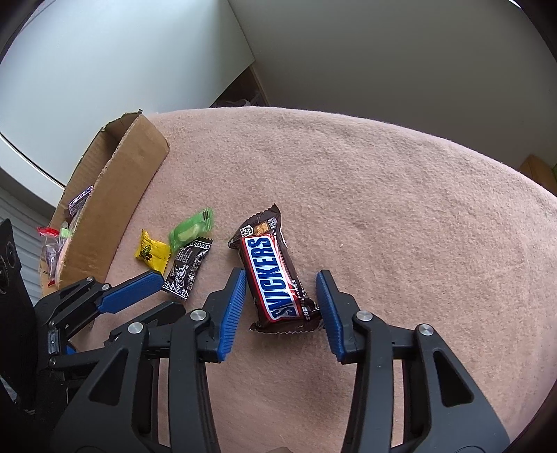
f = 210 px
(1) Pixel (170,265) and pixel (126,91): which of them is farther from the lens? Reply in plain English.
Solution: I think pixel (126,91).
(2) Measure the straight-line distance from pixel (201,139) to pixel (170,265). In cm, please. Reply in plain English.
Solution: Around 13.6 cm.
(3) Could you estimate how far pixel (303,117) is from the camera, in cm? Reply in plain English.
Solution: The camera is 18.0 cm from pixel (303,117).
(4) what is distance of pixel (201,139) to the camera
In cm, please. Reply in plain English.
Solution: 21.1 cm or so.
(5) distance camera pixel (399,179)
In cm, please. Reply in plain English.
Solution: 13.2 cm, roughly.
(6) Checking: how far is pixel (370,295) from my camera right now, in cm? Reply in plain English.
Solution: Roughly 11.0 cm.
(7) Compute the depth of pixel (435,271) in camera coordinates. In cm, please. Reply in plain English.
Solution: It's roughly 10.2 cm from the lens.
